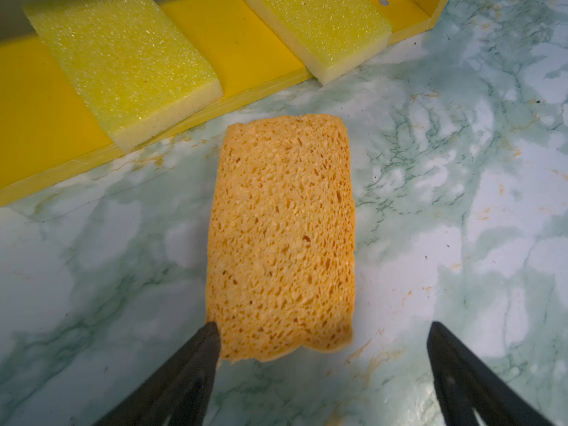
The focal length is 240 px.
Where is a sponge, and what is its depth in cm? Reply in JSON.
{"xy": [140, 76], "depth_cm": 14.3}
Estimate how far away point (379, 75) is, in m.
0.210
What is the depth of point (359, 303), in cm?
14.2
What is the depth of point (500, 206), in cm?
17.8
